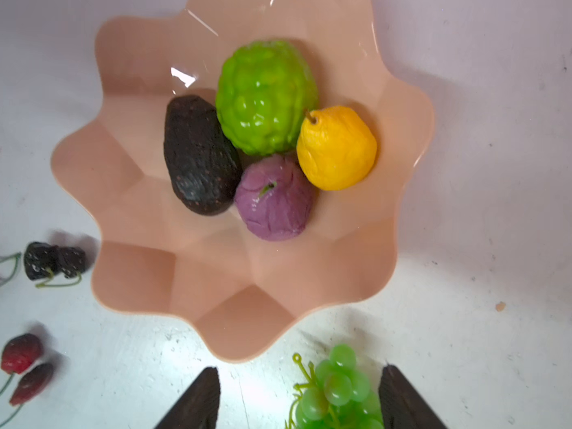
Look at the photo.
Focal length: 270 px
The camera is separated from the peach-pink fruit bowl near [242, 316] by 18.3 cm.
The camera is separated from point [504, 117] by 21.4 cm.
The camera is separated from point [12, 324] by 27.2 cm.
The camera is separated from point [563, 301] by 19.0 cm.
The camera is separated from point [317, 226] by 21.4 cm.
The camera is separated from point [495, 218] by 20.6 cm.
